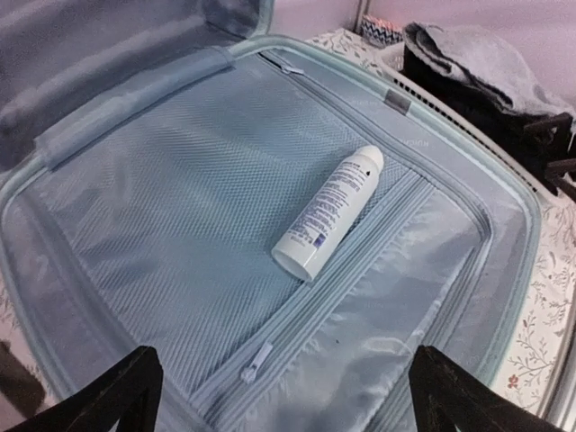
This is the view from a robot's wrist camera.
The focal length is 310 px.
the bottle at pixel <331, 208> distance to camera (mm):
260
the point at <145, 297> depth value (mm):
211
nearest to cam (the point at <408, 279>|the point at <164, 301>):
point at <164, 301>
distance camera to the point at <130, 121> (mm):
286
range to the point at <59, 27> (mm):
249
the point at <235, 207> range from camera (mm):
274
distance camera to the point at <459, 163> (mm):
295
